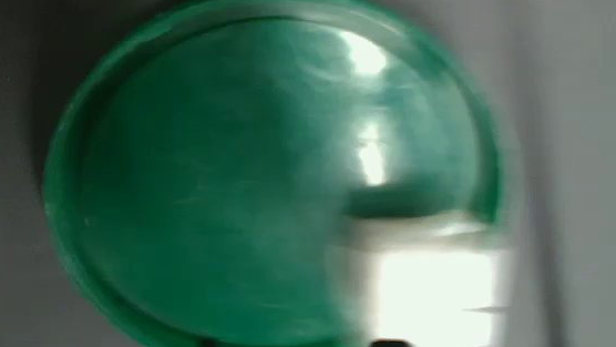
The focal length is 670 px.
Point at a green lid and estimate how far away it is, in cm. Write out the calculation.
Location: (263, 113)
Endpoints: (116, 324), (412, 27)
Size in pixels = sqrt((412 - 116)**2 + (324 - 27)**2) = 419 px
Physical size ~ 8.5 cm
Distance = focal length * physical size / size in pixels = 670 * 8.5 / 419 = 13.6 cm
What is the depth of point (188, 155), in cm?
12.8
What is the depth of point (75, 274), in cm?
13.6
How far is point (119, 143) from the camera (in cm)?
12.6
